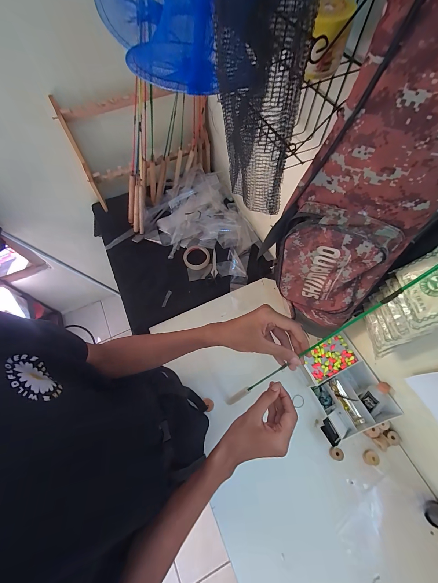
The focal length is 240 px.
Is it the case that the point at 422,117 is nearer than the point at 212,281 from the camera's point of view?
Yes

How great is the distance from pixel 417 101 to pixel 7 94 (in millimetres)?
905

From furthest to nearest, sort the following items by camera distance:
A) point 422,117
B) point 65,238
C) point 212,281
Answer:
point 65,238 > point 212,281 > point 422,117

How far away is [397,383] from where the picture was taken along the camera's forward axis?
1.804ft

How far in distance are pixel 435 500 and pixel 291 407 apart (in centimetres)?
53.0

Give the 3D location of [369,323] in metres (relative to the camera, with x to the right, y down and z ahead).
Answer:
(0.309, 0.066, 0.488)

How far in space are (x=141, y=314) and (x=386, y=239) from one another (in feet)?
2.234

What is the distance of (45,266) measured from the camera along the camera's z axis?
1123mm

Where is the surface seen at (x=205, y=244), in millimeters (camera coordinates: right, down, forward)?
(-49, -176, 870)

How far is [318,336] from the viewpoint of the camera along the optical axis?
0.632 meters

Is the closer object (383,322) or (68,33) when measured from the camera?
(383,322)

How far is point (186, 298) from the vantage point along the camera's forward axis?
794 mm

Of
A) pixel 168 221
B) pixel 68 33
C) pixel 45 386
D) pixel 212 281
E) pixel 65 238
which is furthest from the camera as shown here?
pixel 65 238

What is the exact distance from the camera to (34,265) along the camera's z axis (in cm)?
109.8

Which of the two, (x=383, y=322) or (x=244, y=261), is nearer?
(x=383, y=322)

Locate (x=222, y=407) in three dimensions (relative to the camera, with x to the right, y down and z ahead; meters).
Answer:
(0.009, 0.325, 0.672)

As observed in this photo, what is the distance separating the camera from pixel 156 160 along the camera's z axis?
88.3 centimetres

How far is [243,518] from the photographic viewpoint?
1.920 feet

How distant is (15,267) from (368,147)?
1496 millimetres

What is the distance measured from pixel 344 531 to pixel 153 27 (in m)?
1.118

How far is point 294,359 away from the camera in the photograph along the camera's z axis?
34.7 cm

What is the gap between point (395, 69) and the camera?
20.8 cm

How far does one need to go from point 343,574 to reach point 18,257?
1.615 m
